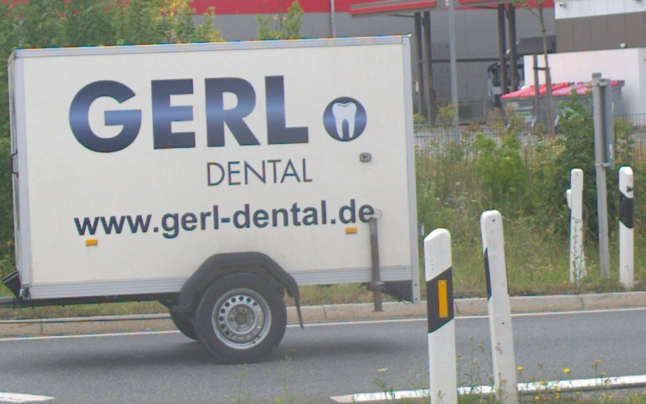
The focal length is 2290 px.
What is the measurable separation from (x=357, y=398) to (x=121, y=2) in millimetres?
18769

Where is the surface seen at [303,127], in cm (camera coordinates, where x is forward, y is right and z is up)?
(1495, -13, 48)

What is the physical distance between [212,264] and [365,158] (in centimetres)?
121

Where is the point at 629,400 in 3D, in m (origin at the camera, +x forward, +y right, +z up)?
(11.42, 1.52, -0.97)

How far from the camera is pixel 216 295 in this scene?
15.6 metres

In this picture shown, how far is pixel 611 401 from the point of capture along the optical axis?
1171 centimetres

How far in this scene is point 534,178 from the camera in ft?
106

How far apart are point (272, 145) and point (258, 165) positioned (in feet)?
0.52

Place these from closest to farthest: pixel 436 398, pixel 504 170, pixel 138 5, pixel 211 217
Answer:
pixel 436 398
pixel 211 217
pixel 138 5
pixel 504 170

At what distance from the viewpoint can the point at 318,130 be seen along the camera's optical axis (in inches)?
590

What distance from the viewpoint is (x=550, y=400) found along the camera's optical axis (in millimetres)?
12142

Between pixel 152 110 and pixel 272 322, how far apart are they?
1.56 m

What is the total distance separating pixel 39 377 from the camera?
1431cm

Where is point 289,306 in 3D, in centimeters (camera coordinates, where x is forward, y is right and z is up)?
(1477, -22, -67)

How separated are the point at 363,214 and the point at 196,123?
4.10 feet

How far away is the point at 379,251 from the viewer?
15.0 metres

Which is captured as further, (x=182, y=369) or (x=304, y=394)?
(x=182, y=369)

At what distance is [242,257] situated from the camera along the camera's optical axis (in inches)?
587

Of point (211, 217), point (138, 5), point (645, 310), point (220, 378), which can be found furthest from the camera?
point (138, 5)

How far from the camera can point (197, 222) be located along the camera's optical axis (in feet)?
48.7

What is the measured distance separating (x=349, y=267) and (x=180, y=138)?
4.57 feet

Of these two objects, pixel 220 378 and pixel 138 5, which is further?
pixel 138 5

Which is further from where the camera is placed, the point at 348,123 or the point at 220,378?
the point at 348,123
